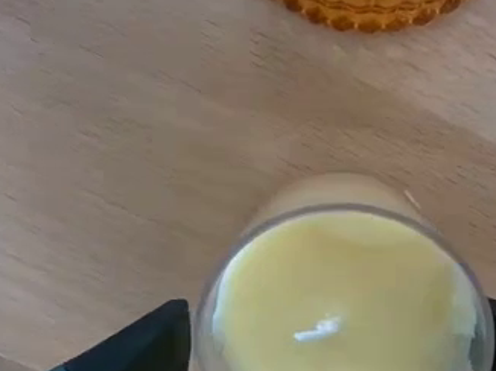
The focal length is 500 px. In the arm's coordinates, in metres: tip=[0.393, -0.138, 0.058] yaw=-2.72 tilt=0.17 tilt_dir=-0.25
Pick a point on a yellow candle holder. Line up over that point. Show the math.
Yellow candle holder: pixel (341, 317)
Where the gripper would land: (342, 327)
Offset right in the picture ≈ 0.001 m
Offset up in the picture ≈ 0.006 m
Picture right, in the arm's axes = (cos(yaw), sin(yaw)) = (cos(-2.72), sin(-2.72)) = (-0.912, -0.409)
Picture up, in the arm's axes = (-sin(yaw), cos(yaw)) = (0.409, -0.912)
Move = offset right × picture right + offset up × picture up = 0.001 × (-0.912, -0.409) + 0.006 × (0.409, -0.912) = (0.002, -0.006) m
New position = tip + move = (0.393, -0.138) + (0.002, -0.006) = (0.395, -0.144) m
Length of the move = √(0.002² + (-0.006)²) = 0.006 m
Already lined up (within 0.02 m)? 0.006 < 0.02, so yes
